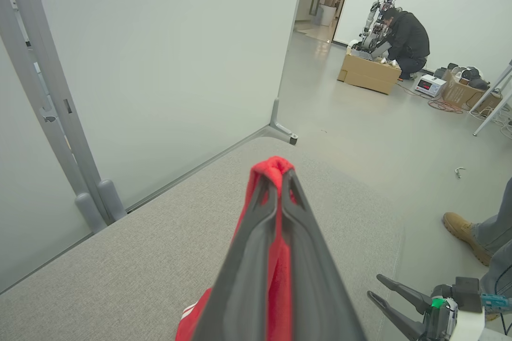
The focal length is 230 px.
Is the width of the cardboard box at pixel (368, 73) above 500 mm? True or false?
false
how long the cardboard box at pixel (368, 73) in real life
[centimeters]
I'd guess 60.0 cm.
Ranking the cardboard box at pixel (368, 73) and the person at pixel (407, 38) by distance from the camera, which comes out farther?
That would be the person.
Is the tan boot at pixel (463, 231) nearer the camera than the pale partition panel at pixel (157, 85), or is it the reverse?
Should be the pale partition panel.
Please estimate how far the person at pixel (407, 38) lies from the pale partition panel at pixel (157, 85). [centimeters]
Estimated: 337.1 cm.
